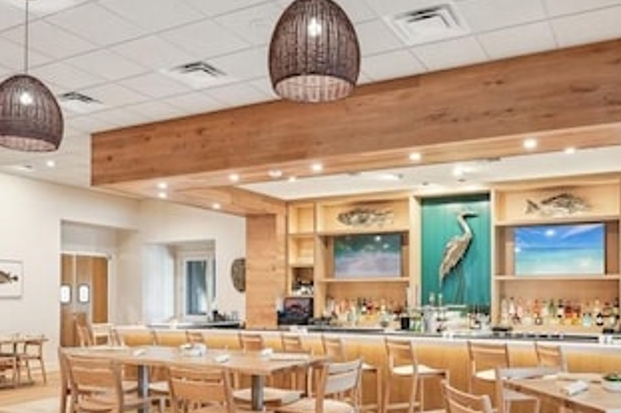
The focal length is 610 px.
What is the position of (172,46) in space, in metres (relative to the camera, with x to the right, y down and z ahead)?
(-1.04, -1.20, 5.00)

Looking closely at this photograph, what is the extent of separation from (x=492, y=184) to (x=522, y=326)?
6.50 feet

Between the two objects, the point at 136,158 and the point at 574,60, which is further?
the point at 136,158

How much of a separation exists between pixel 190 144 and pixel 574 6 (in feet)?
13.2

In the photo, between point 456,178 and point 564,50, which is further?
point 456,178

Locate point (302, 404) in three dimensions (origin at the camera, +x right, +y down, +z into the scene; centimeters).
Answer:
(-4, 120, 357)

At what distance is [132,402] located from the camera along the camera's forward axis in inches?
155

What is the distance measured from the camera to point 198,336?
7343 millimetres

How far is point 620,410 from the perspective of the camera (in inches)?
84.2

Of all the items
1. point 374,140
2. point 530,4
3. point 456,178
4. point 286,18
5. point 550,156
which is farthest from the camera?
point 456,178

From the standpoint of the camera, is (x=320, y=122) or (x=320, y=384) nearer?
(x=320, y=384)

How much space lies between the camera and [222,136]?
646 cm

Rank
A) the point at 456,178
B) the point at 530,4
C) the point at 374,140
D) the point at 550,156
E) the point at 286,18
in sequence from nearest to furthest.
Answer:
the point at 286,18, the point at 530,4, the point at 374,140, the point at 550,156, the point at 456,178

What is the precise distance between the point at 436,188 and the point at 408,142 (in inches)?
139

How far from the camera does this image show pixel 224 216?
11.9 meters

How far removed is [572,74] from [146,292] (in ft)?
32.5

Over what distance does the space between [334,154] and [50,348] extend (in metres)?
7.77

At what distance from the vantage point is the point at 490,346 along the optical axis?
497 centimetres

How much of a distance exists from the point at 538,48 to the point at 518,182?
3.66 metres

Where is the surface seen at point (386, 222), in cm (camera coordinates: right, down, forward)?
(118, 26, 920)

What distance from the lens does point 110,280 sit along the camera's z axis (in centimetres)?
1268

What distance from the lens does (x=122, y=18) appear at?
4564 millimetres

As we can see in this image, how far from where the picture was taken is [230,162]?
6.32 metres
